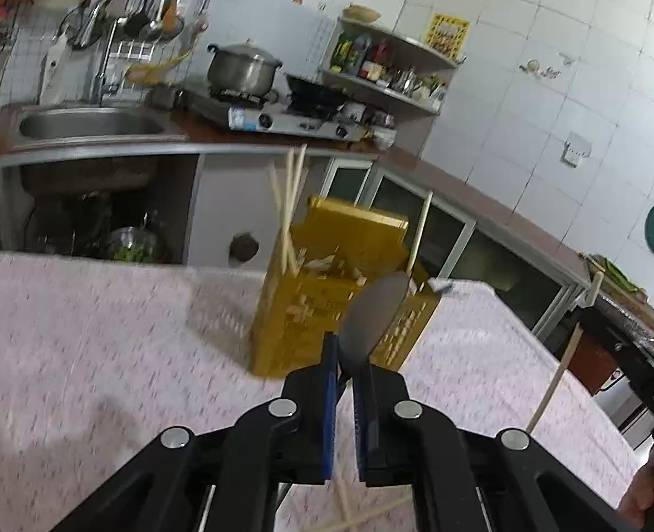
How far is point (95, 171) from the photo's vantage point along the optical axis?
73.4 centimetres

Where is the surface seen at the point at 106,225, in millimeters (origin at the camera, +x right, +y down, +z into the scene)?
(-805, -143, 1063)

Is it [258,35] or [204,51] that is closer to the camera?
[204,51]

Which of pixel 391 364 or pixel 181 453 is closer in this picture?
pixel 181 453

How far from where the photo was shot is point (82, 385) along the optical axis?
235mm

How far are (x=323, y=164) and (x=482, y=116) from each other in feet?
3.50

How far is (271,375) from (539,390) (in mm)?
403

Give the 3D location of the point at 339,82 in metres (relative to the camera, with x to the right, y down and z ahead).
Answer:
(0.064, -1.071, 1.811)

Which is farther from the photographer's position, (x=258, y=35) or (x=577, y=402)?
(x=258, y=35)

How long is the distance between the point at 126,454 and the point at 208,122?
1.10m

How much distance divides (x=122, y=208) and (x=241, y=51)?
2.496ft

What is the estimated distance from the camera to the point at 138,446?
21.6 centimetres

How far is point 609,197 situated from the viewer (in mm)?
1337

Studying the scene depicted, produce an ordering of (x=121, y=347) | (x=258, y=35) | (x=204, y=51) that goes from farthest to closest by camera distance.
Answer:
(x=258, y=35) > (x=204, y=51) > (x=121, y=347)

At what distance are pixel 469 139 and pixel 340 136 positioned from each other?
89.3 centimetres

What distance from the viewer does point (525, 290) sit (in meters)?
1.29

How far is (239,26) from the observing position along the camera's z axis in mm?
1227

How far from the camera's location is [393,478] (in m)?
0.06

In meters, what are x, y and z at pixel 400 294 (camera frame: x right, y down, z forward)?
(0.030, 0.012, 0.139)

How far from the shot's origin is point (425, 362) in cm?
42.5

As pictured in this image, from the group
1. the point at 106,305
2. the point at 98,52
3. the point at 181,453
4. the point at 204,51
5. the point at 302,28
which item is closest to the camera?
the point at 181,453

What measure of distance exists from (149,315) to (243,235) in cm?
100.6

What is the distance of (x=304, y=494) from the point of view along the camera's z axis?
234 millimetres
